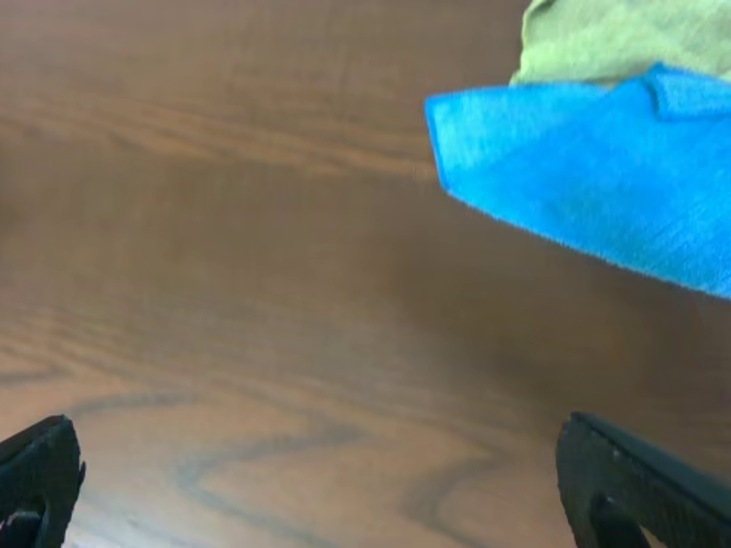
The green cloth at (x=594, y=40): lateral and vertical shift needed to align the TCP? I need it in centimeters. Use signs: + is left and down. [-19.6, -7.6]
What side-to-side motion aligns the claw with the blue cloth at (x=644, y=172)? I need it in centimeters. Count left as positive. -21.7
Would a 10 centimeters advance of the TCP along its approach vector fall short of the blue cloth at (x=644, y=172)? Return a boolean. true
tcp to the green cloth at (x=594, y=40) along the approach axis, how far
I need it in centimeters. 30.8
